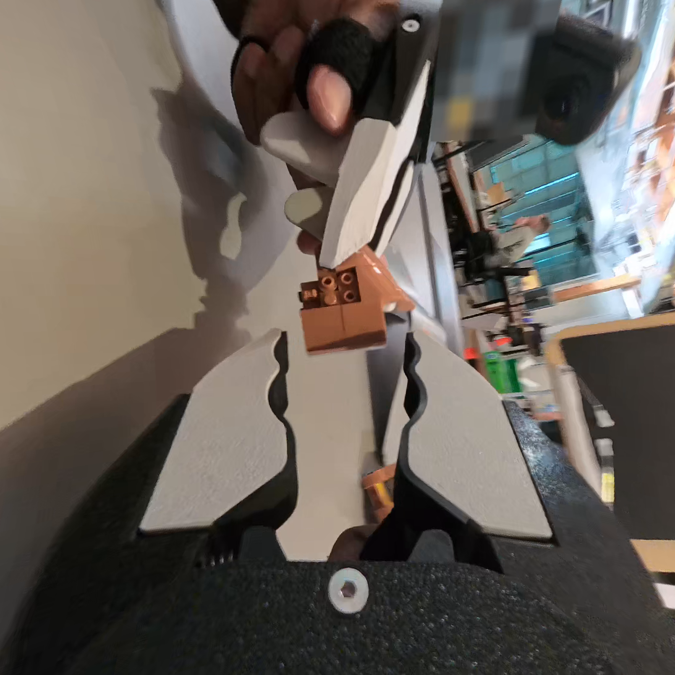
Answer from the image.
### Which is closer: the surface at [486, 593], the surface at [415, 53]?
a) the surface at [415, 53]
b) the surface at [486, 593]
b)

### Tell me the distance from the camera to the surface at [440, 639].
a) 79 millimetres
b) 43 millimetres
b)

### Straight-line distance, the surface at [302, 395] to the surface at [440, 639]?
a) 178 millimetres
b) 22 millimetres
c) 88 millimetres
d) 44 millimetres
a)

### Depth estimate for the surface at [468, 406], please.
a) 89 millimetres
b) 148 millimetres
a)

